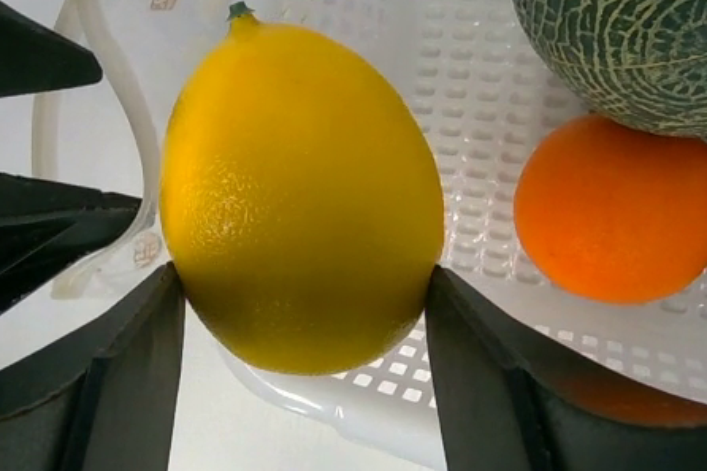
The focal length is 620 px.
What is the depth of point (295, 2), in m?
0.257
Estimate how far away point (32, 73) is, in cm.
24.3
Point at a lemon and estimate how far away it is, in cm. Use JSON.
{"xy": [301, 208], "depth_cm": 12.2}
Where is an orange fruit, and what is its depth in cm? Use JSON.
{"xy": [622, 208], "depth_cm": 21.6}
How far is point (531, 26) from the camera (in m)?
0.201
